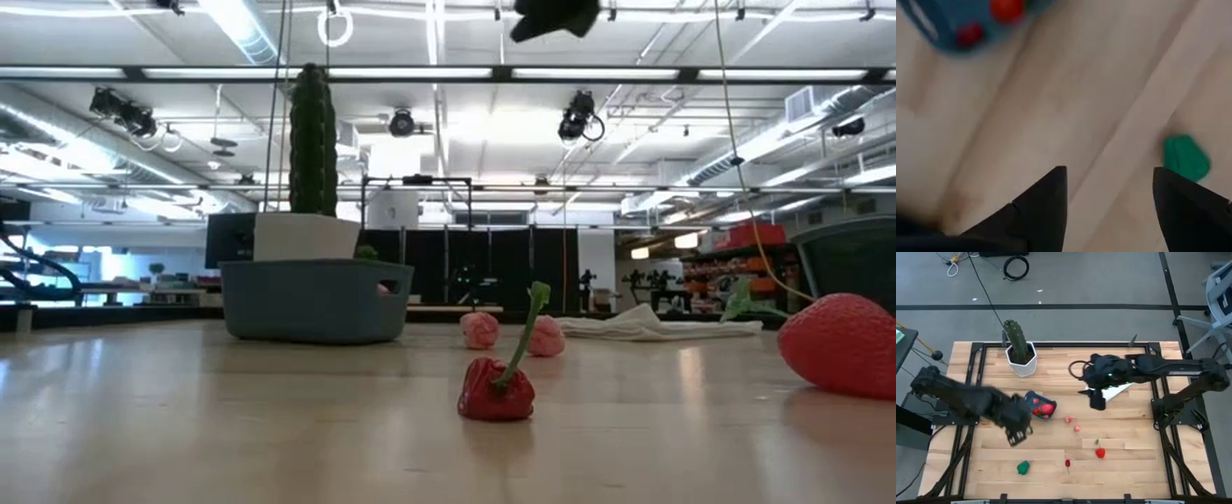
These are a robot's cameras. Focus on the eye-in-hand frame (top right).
Give me the depth of the teal tupperware seen at column 921, row 11.
a) 26.6 cm
b) 12.6 cm
-> a
How far away from the viewer does point column 1194, row 5 sit?
a) 18.1 cm
b) 29.4 cm
-> b
From point column 1133, row 135, how far is the teal tupperware seen at column 921, row 11?
a) 36.1 cm
b) 24.5 cm
-> b
I need to know: is point column 1217, row 30 nearer the camera than point column 919, row 27 is?
a) Yes
b) No
-> b
how far away is point column 1218, row 126 from the camera in this shot
a) 15.1 cm
b) 32.3 cm
-> b
